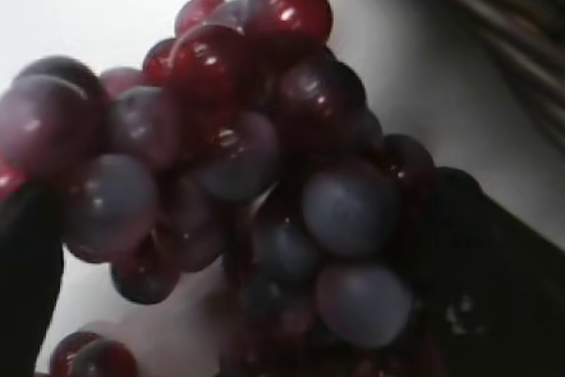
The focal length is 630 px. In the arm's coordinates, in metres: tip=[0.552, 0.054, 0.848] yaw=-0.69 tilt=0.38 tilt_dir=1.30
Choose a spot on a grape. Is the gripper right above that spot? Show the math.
Grape: pixel (246, 109)
Where the gripper would land: (247, 214)
Offset right in the image ≈ 0.001 m
Offset up in the image ≈ 0.023 m
Image right, in the arm's axes = (cos(yaw), sin(yaw)) = (cos(-0.69), sin(-0.69)) = (0.771, -0.637)
Image up, in the arm's axes = (-sin(yaw), cos(yaw)) = (0.637, 0.771)
Move = offset right * image right + offset up * image up = 0.001 * (0.771, -0.637) + 0.023 * (0.637, 0.771) = (0.015, 0.017) m
Goal = tip + move = (0.552, 0.054) + (0.015, 0.017) = (0.567, 0.071) m
Distance to move = sqrt(0.015^2 + 0.017^2) = 0.023 m
Lined up (within 0.02 m)? 0.023 >= 0.02, so no
